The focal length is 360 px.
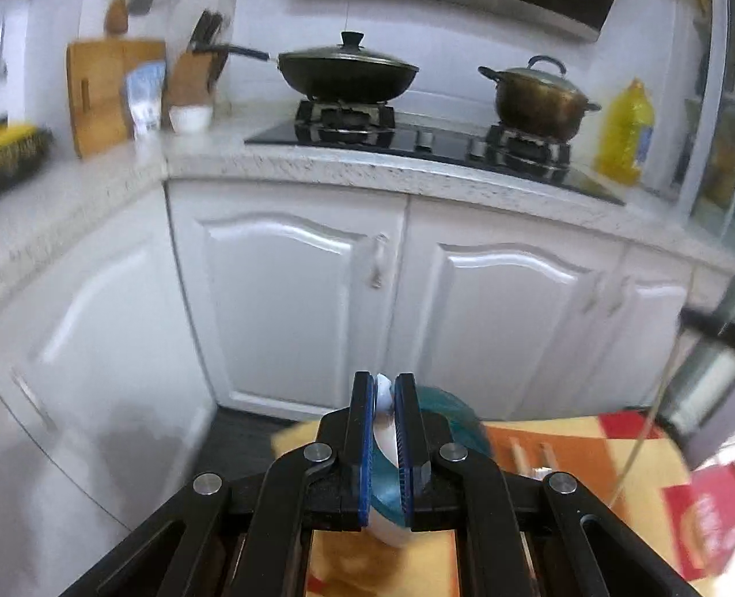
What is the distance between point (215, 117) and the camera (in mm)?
901

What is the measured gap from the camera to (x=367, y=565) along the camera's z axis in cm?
28.4

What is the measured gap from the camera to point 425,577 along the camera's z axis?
0.275m

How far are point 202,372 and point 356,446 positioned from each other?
0.895 m

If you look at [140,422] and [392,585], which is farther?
[140,422]

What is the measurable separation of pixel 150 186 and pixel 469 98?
901mm

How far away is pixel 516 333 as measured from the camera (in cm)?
70.3

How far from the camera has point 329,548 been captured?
29.7 cm

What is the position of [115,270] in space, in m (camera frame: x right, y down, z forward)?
(-0.405, -0.045, 0.464)

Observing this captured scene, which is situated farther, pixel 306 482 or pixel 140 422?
pixel 140 422

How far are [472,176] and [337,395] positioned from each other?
0.597m

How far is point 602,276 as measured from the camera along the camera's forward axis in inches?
23.77

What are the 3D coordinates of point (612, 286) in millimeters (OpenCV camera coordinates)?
(509, -27, 611)

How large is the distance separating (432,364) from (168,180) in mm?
666

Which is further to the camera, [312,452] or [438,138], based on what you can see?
[438,138]

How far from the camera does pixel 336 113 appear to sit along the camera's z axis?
0.727 meters

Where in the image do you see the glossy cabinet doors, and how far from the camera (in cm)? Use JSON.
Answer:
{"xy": [288, 293], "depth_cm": 68.9}

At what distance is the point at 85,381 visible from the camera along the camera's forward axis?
1.313ft
